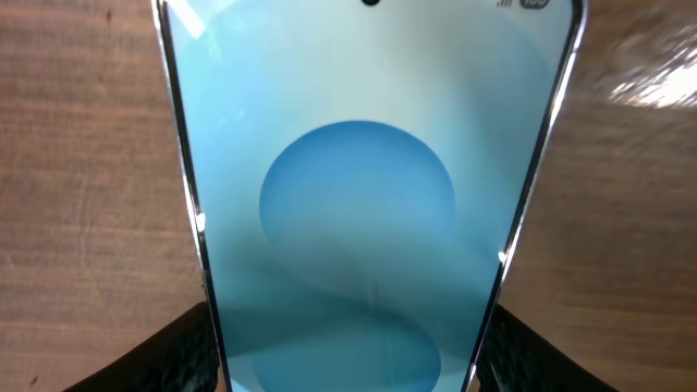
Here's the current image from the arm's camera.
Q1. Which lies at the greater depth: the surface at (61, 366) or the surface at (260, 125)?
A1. That's the surface at (61, 366).

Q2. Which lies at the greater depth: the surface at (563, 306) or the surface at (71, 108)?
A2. That's the surface at (563, 306).

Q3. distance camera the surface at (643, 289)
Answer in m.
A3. Roughly 0.09 m.

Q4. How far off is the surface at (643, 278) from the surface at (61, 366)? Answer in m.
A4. Roughly 0.17 m.

